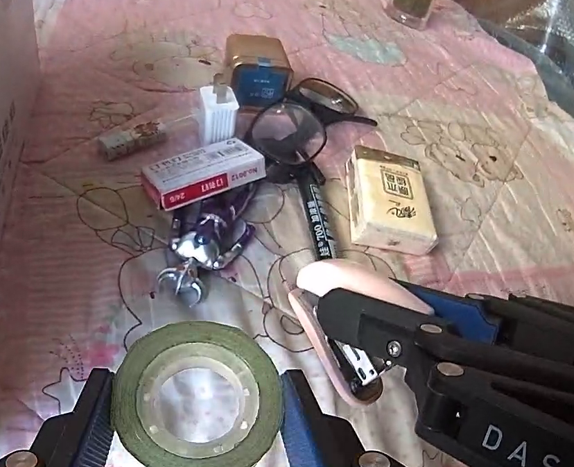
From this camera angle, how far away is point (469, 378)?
0.297 feet

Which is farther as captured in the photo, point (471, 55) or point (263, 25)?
point (471, 55)

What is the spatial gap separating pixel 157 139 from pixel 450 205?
233 millimetres

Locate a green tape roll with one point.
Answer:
[197, 406]

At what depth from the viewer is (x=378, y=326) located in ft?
0.458

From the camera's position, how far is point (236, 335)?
0.400 feet

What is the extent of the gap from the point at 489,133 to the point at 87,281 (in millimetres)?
433

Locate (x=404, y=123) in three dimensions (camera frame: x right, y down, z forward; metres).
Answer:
(0.116, -0.105, 0.394)

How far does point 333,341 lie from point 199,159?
0.481ft

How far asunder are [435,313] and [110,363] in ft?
0.490

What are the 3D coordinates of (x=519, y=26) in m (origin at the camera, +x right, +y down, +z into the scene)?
(0.542, -0.459, 0.773)

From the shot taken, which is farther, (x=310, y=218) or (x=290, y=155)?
(x=290, y=155)

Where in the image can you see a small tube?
(134, 139)

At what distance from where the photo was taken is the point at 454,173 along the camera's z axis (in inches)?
14.35

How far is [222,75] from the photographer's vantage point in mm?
362

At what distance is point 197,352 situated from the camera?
117mm

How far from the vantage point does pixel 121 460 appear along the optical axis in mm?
160

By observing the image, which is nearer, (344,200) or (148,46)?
(344,200)

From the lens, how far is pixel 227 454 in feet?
0.329
